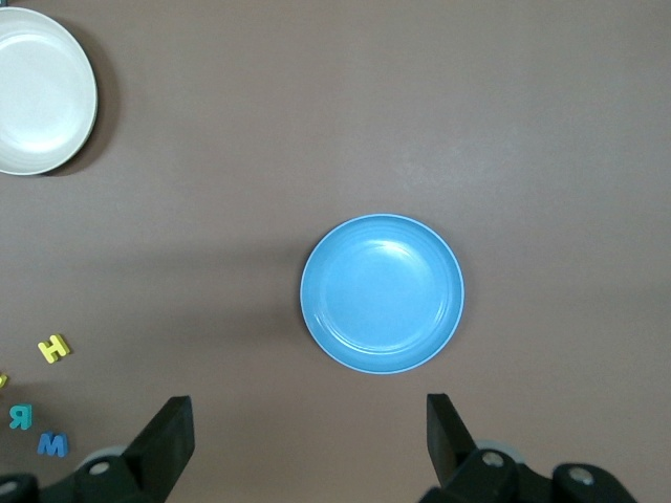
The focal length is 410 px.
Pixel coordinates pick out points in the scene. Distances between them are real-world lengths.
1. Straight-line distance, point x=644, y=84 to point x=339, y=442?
57.9 cm
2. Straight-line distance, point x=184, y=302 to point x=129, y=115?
24.9 cm
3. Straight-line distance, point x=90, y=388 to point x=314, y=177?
42.1 cm
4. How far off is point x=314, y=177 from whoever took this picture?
50.6 cm
